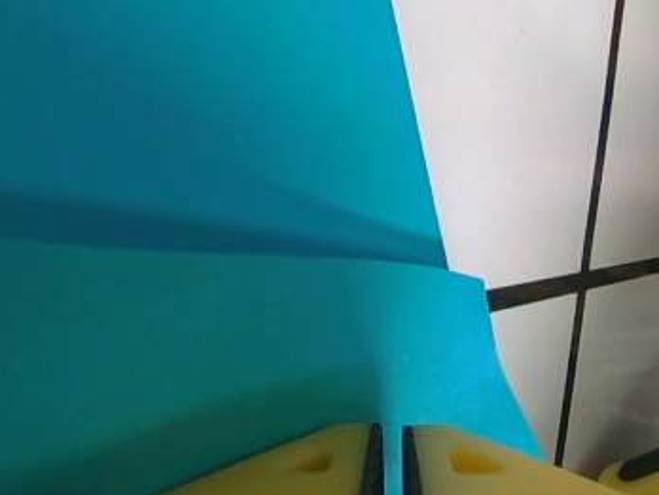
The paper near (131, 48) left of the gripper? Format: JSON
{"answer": true}
